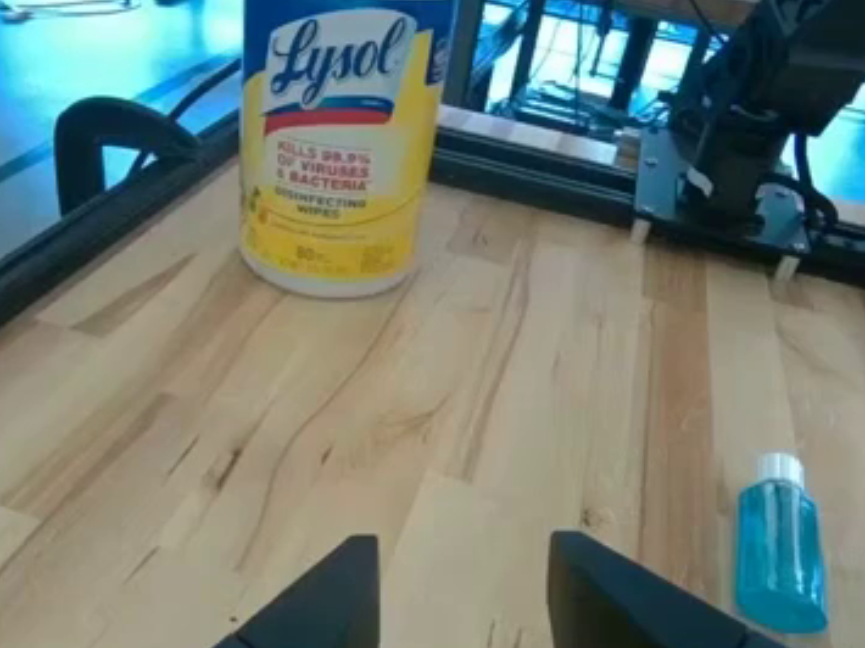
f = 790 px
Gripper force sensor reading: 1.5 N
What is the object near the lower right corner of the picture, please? A small teal bottle with a white cap
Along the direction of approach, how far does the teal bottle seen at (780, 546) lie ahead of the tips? Close to 0.189 metres.
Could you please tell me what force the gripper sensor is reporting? 1.5 N
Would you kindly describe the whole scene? An open gripper with two dark fingers is seen over a light wooden tabletop. A yellow and blue container of Lysol disinfecting wipes stands toward the upper left, and a small teal bottle with a white cap is at the lower right. Dark equipment with cables is mounted at the far edge of the table.
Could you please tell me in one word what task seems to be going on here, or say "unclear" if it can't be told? Unclear
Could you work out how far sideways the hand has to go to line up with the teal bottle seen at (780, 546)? Just about 0.145 metres right.
